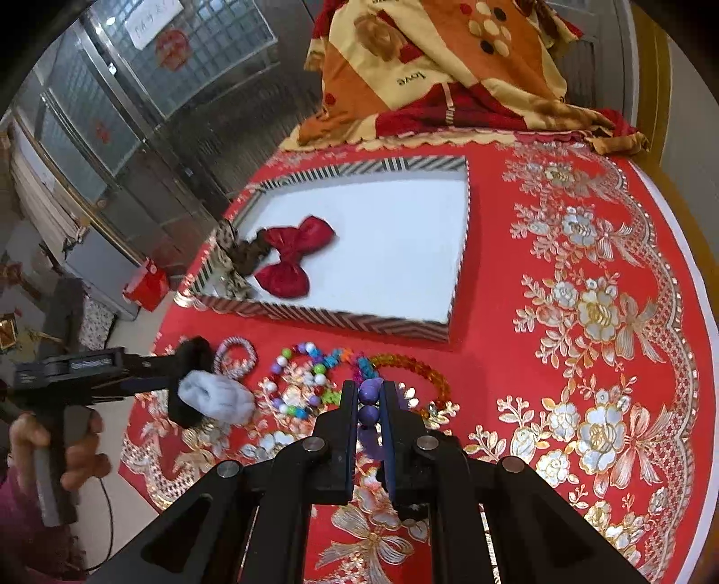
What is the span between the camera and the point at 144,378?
0.720ft

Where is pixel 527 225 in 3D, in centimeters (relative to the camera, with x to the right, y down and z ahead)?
(17.8, -10.1, 24.8)

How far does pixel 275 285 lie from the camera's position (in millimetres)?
293

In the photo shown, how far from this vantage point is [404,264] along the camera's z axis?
0.267 meters

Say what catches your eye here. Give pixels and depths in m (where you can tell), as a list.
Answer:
- striped tray (315,311): 0.235 m
- purple bead bracelet (369,395)

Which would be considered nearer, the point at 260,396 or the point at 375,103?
the point at 260,396

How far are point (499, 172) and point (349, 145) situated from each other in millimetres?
288

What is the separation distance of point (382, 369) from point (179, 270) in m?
2.347

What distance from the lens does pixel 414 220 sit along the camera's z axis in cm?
29.2

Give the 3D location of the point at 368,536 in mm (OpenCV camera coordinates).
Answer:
(5, 162, 160)

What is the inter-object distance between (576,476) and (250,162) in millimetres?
1224

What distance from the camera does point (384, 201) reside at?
32.6 cm

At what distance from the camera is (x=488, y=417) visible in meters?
0.180

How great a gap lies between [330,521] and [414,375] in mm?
138

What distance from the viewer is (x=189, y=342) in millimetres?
266

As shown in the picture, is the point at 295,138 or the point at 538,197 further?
the point at 295,138

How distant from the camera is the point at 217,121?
723mm

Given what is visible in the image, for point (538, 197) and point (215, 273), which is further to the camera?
point (215, 273)
